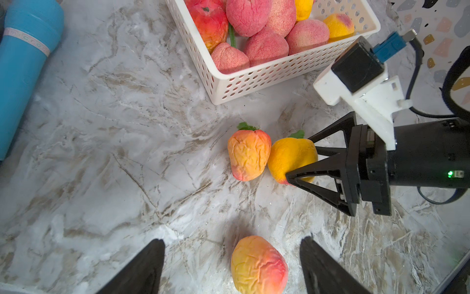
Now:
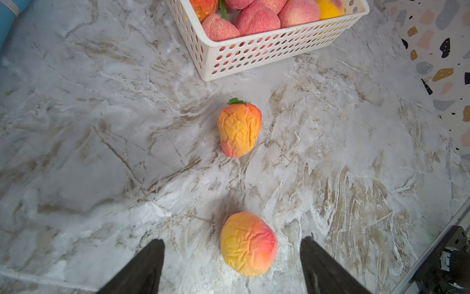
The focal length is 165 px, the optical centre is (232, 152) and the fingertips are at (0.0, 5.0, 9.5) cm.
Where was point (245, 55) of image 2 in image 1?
[254, 80]
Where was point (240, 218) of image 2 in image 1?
[250, 244]
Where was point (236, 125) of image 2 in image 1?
[245, 152]
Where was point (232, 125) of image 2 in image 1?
[242, 152]
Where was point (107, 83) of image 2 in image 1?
[125, 112]
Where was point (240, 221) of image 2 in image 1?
[251, 247]
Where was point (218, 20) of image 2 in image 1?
[228, 49]
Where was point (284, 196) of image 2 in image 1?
[294, 217]
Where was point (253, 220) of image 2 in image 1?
[263, 248]
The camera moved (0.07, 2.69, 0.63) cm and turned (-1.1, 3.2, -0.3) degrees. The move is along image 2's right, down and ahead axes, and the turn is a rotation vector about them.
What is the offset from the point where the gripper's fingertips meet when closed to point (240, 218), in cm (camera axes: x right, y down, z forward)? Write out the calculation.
Same point in image 1: (250, 244)
Lens distortion: small, but non-square pixels can throw off triangulation
Estimated depth ~ 19.7 cm
Right of the camera ~ 0.9 cm
Down from the camera ~ 7.3 cm
From the fingertips = (right, down, depth) - fingertips = (0.9, 7.3, 19.7) - (0.0, 5.0, 9.5) = (0.9, 2.3, 10.2) cm
Between the fingers? no
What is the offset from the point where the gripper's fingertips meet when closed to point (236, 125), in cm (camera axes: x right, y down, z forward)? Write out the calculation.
Same point in image 1: (245, 152)
Lens distortion: small, but non-square pixels can throw off triangulation
Estimated depth ~ 20.3 cm
Right of the camera ~ 0.4 cm
Down from the camera ~ -3.2 cm
From the fingertips = (right, down, depth) - fingertips = (0.4, -3.2, 20.3) - (0.0, 5.0, 9.5) = (0.4, -8.2, 10.8) cm
Between the fingers? no
